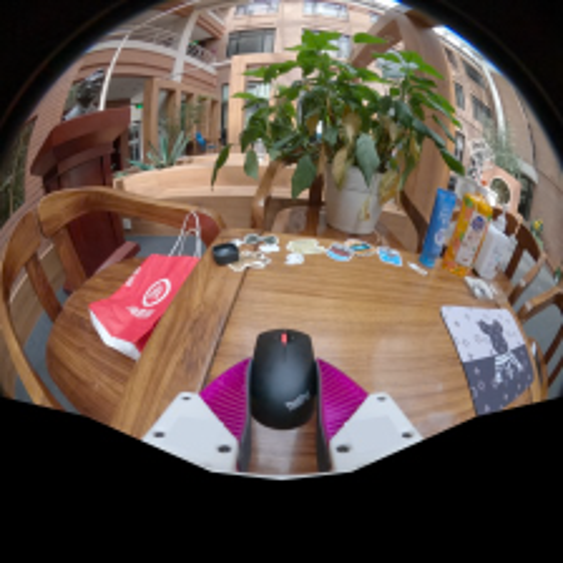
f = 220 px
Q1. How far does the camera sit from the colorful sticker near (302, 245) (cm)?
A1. 39.9

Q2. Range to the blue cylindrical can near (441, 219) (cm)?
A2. 31.8

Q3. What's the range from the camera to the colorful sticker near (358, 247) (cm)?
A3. 40.8

